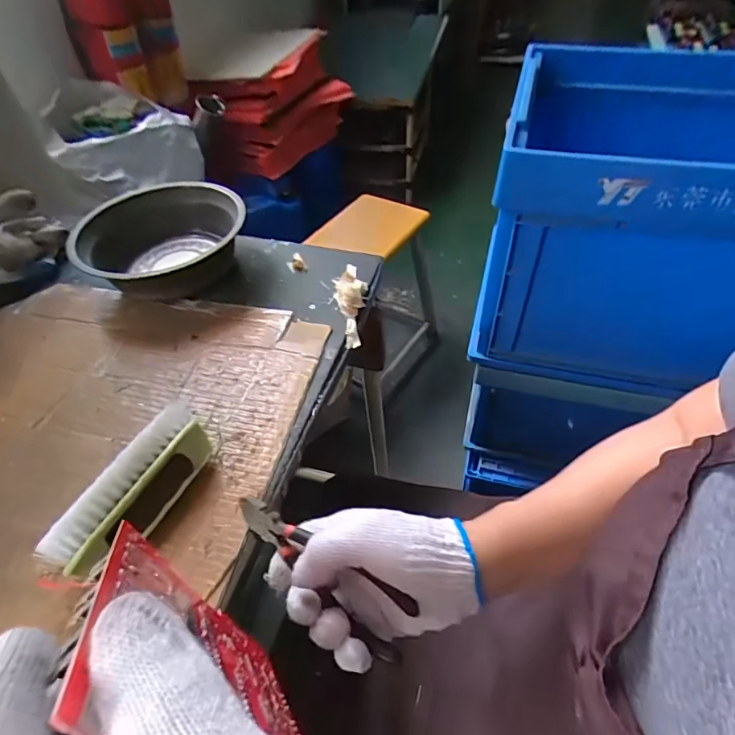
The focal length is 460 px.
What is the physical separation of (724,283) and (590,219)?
173 mm

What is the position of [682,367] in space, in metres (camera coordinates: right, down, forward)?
(0.406, -0.001, 0.592)

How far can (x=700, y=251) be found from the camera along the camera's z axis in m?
0.477

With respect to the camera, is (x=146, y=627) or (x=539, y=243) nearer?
(x=146, y=627)

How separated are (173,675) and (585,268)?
54.5 cm

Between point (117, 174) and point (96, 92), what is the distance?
0.258 metres

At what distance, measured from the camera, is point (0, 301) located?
547 mm

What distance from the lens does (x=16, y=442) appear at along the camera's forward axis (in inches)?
15.92

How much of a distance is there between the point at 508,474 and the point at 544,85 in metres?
0.636

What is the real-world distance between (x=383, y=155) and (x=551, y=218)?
151.8 centimetres

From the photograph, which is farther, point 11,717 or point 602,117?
point 602,117

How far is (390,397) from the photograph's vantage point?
4.560 ft

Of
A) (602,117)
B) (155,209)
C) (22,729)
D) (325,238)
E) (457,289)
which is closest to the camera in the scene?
(22,729)

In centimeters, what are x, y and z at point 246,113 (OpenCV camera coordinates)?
(-36.3, -76.2, 137.6)

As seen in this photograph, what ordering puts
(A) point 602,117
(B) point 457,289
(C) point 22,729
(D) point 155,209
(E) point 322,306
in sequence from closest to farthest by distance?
(C) point 22,729
(E) point 322,306
(D) point 155,209
(A) point 602,117
(B) point 457,289

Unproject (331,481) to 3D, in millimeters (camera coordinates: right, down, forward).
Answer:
(-83, 263, 1058)

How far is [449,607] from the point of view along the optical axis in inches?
10.94

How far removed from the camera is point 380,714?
1.218ft

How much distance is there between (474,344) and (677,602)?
0.493 metres

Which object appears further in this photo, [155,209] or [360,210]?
[360,210]

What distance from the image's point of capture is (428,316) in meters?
1.747

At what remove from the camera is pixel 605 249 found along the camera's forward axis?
50.0 centimetres

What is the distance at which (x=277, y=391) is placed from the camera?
1.394 feet
